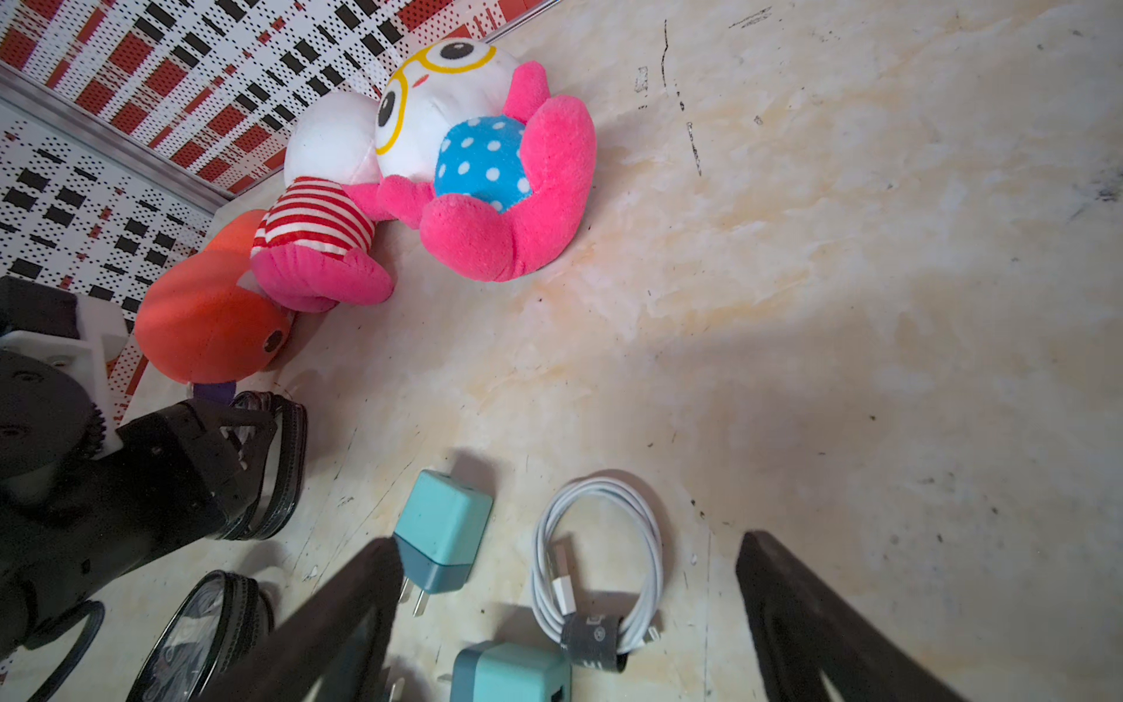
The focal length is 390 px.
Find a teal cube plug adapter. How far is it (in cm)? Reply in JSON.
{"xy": [438, 532], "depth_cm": 19.9}
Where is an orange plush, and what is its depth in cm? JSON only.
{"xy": [212, 330], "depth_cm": 31.0}
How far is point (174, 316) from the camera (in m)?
0.305
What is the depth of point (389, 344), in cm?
31.4
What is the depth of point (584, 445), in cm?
20.7
